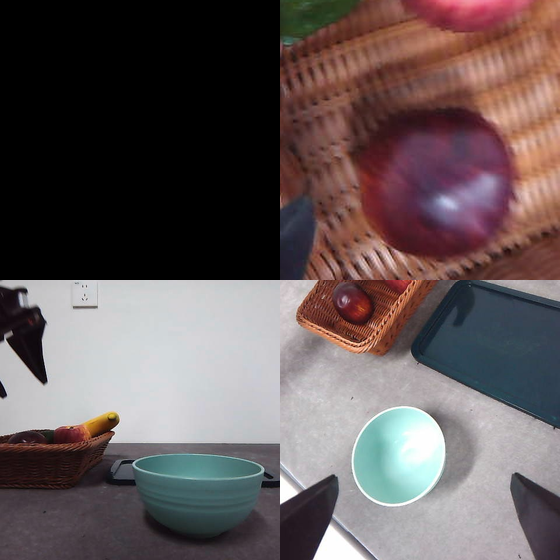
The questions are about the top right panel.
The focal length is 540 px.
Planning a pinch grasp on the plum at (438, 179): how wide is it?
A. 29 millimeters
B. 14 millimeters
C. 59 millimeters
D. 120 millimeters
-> C. 59 millimeters
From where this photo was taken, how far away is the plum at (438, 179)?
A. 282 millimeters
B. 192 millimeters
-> B. 192 millimeters
